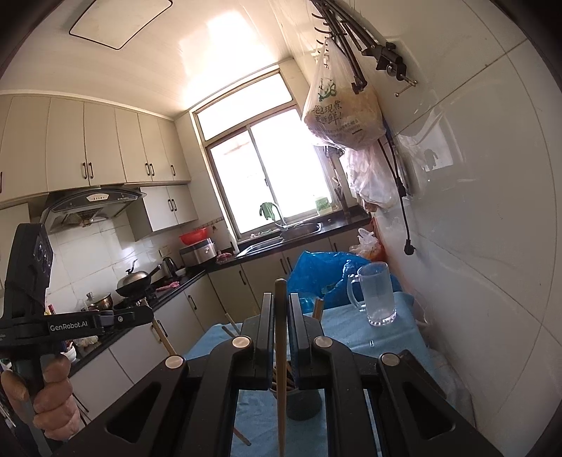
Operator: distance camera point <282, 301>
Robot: 113 mm
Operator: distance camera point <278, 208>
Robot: 2022 mm
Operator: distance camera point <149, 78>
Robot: 1220 mm
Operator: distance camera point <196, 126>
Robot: 2168 mm
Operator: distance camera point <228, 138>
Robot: 2188 mm
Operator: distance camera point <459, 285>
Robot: 339 mm
